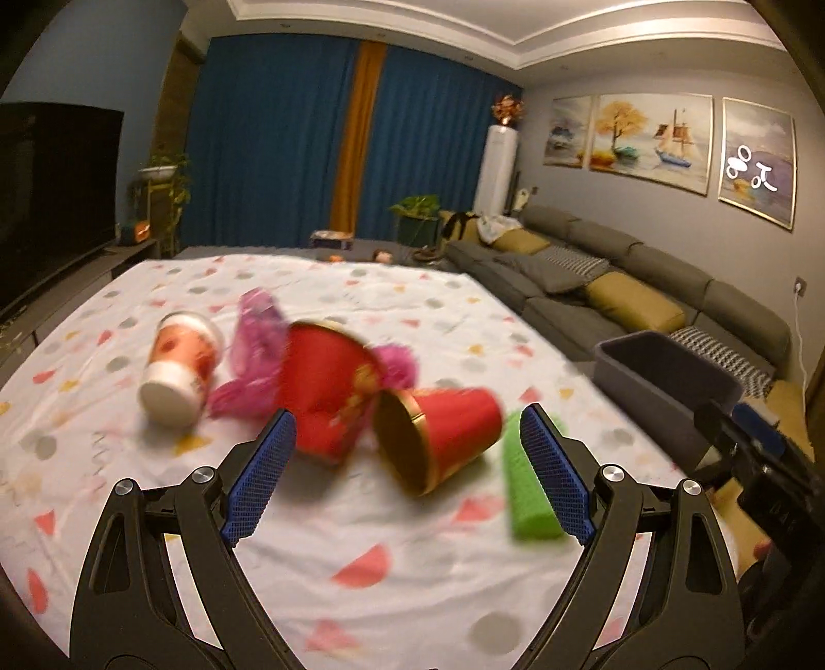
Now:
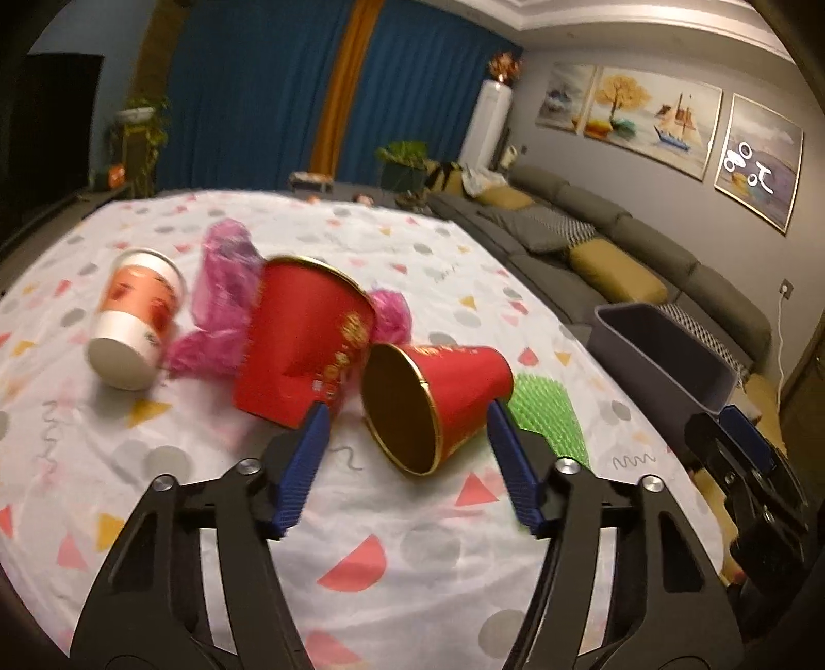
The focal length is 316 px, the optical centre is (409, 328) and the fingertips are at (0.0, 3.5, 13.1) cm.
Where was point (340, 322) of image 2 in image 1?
[352, 373]
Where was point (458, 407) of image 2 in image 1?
[450, 440]
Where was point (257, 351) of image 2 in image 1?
[285, 396]
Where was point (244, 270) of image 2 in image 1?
[272, 332]
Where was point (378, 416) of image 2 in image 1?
[388, 448]
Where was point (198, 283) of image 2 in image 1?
[234, 341]
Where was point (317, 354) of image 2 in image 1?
[333, 398]
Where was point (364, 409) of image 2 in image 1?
[377, 442]
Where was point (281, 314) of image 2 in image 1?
[304, 367]
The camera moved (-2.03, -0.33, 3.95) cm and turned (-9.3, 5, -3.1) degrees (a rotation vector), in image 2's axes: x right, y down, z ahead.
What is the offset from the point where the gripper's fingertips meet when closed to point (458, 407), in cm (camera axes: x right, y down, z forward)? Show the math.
Match in image 1: (450, 440)
Lens distortion: small
Corrected for the turn = (450, 440) rotated by (9.3, -5, 3.1) degrees = (417, 386)
Shift in x = 417 - 458 = -41 px
Pixels from centre = 417 - 409 = 8 px
Depth = (focal length × move right - pixels from centre × move ahead) / shift = (316 × (-2.03) - 8 × 3.95) / (-41) = (-641.48 - 31.6) / (-41) = -673.08 / (-41) = 16.4 cm
Right of the camera ≈ 2.6 cm
Down from the camera ≈ 4.3 cm
Offset = (right, down, depth) - fingertips = (2.6, 4.3, 16.4) - (0.0, 3.5, 13.1) = (2.6, 0.8, 3.3) cm
Between the fingers? no
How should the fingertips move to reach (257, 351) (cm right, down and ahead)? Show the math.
Match in image 1: (285, 396)
Lens distortion: too large to triangulate
Depth ≈ 14.2 cm
Right of the camera ≈ -7.5 cm
Down from the camera ≈ 1.2 cm
Offset = (right, down, depth) - fingertips = (-7.5, 1.2, 14.2) - (0.0, 3.5, 13.1) = (-7.5, -2.3, 1.1) cm
Between the fingers? no
